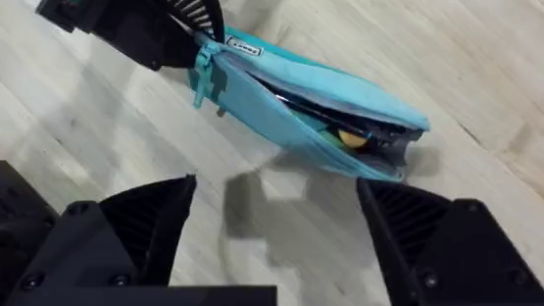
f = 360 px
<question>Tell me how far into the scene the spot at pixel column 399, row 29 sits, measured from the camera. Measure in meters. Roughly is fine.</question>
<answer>0.38</answer>
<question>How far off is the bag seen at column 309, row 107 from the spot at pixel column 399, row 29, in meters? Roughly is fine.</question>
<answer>0.15</answer>
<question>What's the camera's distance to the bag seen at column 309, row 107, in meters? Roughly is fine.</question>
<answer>0.31</answer>
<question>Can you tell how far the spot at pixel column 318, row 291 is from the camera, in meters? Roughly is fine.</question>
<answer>0.38</answer>
